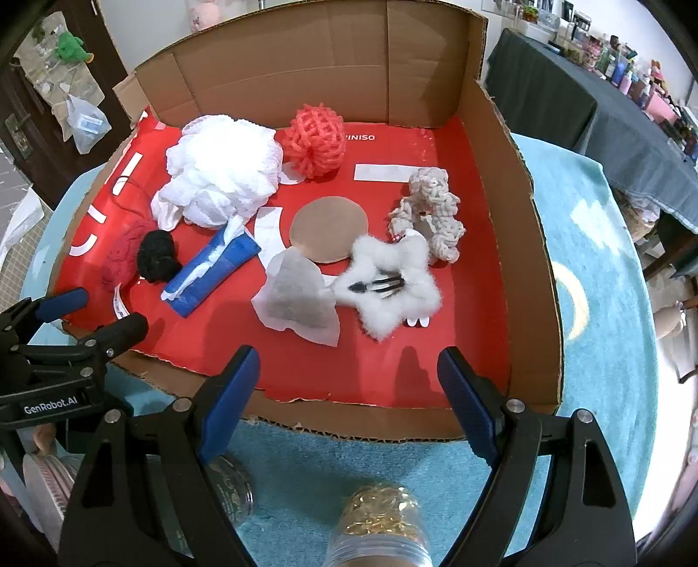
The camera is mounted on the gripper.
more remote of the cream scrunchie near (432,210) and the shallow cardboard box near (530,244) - The cream scrunchie
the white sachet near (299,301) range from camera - 15 centimetres
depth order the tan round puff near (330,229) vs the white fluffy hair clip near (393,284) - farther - The tan round puff
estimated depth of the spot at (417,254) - 15 centimetres
